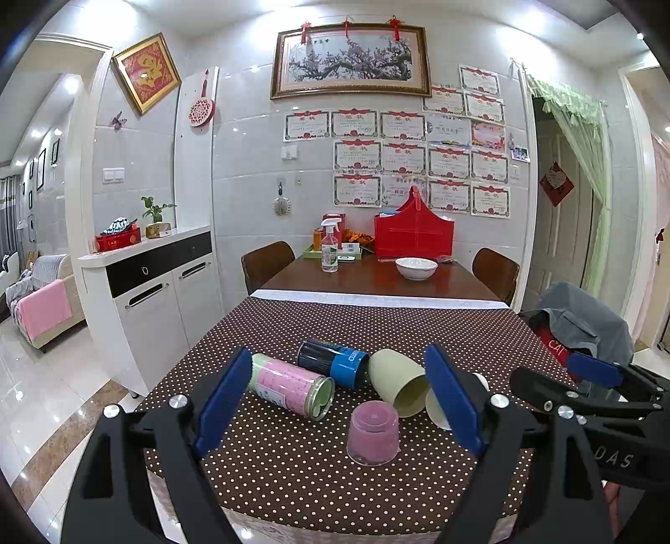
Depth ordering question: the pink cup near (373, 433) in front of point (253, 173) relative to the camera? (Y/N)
Y

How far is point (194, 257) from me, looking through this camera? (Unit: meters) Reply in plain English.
The distance from the camera to point (194, 257) is 1.43m.

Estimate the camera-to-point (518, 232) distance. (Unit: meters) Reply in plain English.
The range from the camera to point (518, 232) is 1.35m.

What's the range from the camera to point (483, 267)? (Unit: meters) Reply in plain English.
In this image, the depth of point (483, 267) is roughly 1.20m.

